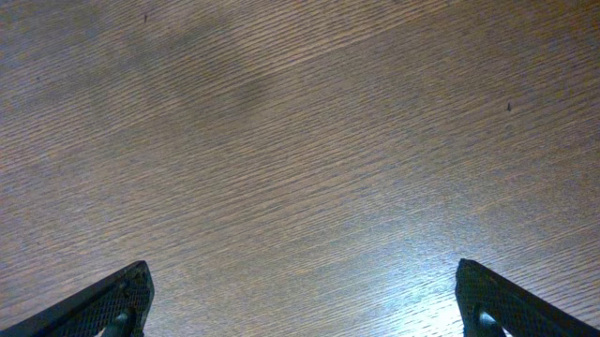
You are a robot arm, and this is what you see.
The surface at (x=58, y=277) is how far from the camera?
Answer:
Roughly 217 mm.
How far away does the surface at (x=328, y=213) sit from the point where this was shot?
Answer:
Roughly 213 mm.
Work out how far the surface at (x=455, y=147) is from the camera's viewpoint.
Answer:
Roughly 211 mm.
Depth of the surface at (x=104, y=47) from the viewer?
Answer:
Roughly 213 mm.
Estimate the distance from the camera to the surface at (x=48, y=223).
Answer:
Roughly 216 mm.
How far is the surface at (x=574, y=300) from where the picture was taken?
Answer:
Roughly 211 mm.
